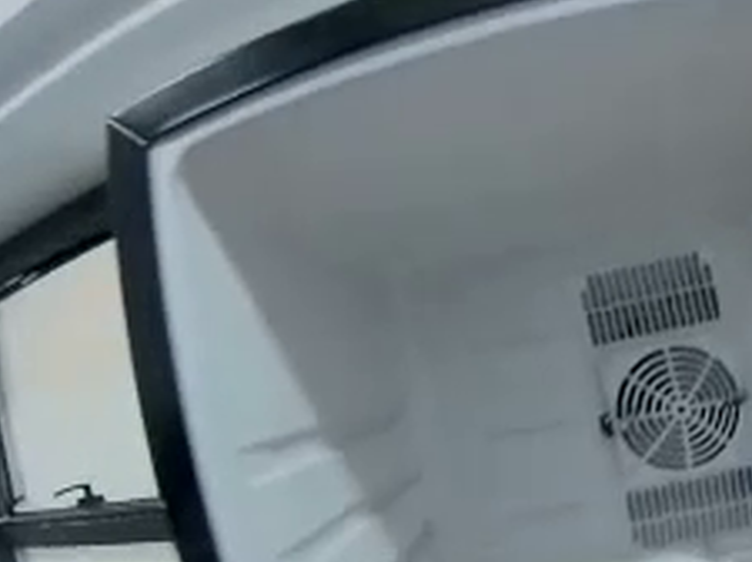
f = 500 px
Prompt: Confirm or deny: the round fan grille at (676, 399) is wider than 16 centimetres.
Response: No

